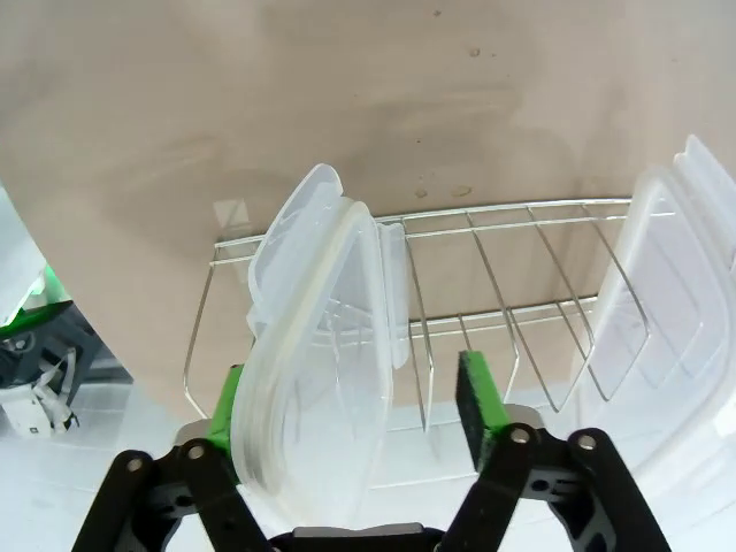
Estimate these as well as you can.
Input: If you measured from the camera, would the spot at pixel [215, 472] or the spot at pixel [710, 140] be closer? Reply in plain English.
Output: The spot at pixel [215, 472] is in front.
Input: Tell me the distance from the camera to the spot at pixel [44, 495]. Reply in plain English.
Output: It's 132.4 cm away.
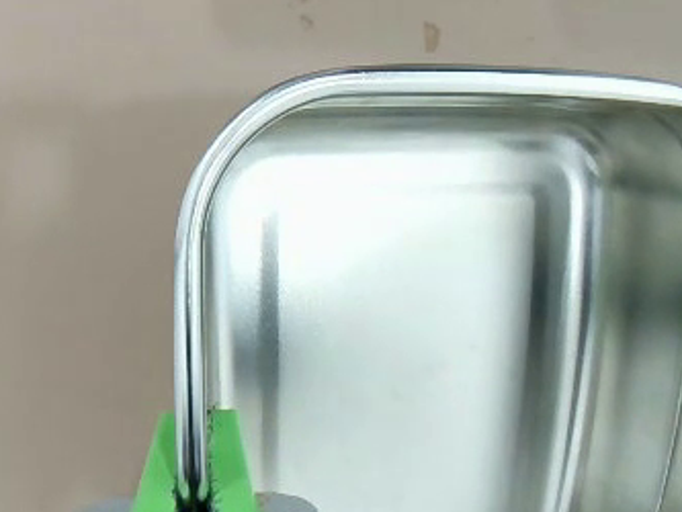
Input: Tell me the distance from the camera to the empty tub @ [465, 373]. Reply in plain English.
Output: It's 31.2 cm away.
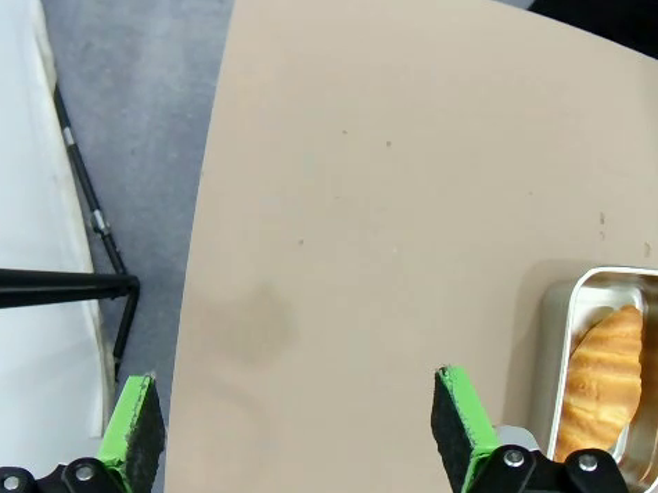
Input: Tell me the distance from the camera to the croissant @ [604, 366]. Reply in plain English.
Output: It's 33.3 cm away.
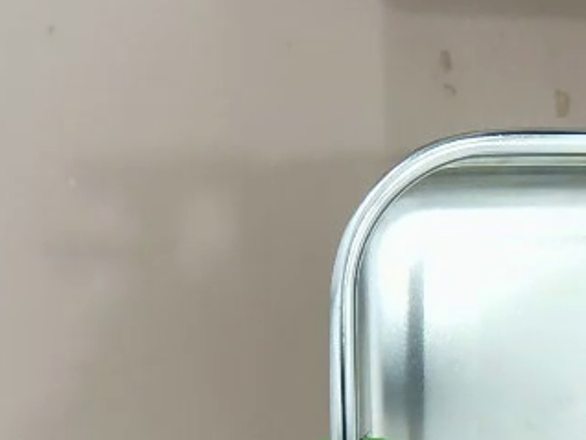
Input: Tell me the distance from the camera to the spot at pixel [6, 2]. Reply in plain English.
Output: It's 31.1 cm away.
